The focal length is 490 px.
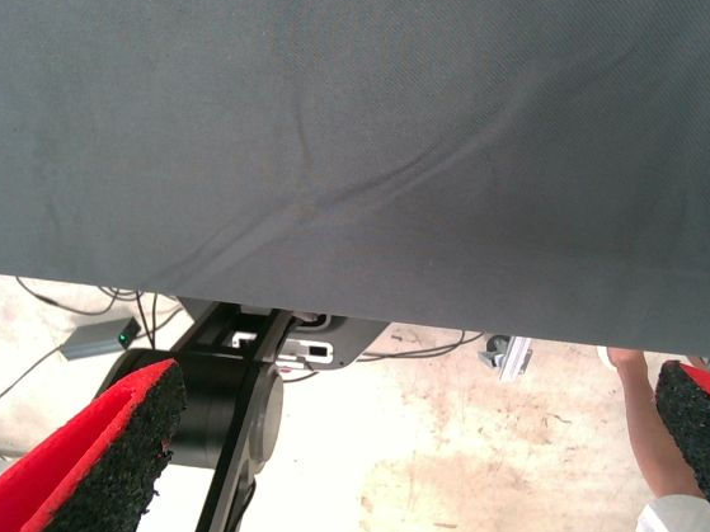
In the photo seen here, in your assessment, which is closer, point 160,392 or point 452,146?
point 160,392

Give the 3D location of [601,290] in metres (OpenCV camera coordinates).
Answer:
(0.114, 0.011, 0.221)

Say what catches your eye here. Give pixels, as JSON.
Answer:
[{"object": "person", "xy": [648, 460]}]

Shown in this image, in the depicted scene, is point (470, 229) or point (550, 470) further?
point (550, 470)

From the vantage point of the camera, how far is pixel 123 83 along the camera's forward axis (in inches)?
7.52

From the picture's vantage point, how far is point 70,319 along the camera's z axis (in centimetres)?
160.2

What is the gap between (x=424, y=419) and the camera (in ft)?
5.676

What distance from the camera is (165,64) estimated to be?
0.608 feet

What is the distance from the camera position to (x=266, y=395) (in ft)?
1.758

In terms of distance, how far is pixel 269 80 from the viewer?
185 millimetres

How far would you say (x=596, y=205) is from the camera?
199mm

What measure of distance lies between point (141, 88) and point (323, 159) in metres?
0.074

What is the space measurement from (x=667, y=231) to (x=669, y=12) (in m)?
0.088

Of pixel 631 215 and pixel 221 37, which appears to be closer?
pixel 221 37

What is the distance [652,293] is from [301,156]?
171 mm

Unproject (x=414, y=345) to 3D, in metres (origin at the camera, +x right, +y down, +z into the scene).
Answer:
(0.189, 0.251, 1.538)

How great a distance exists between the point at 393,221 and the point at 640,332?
13.5cm

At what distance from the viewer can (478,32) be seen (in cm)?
16.8
